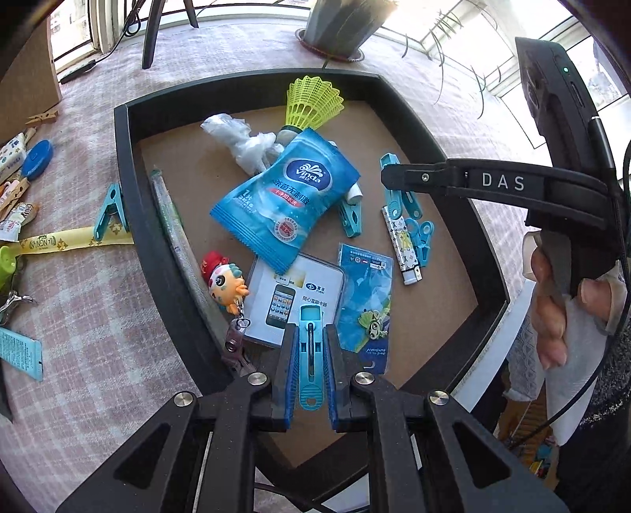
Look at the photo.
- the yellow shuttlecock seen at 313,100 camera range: 7 inches.
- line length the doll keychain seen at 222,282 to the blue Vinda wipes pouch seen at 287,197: 3 inches.
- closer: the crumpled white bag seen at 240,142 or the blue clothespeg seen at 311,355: The blue clothespeg.
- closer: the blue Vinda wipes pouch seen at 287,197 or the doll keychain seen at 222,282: The doll keychain.
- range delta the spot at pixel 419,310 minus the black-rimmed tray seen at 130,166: 4 inches.
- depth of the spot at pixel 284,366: 3 inches.
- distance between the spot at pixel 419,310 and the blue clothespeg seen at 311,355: 6 inches.
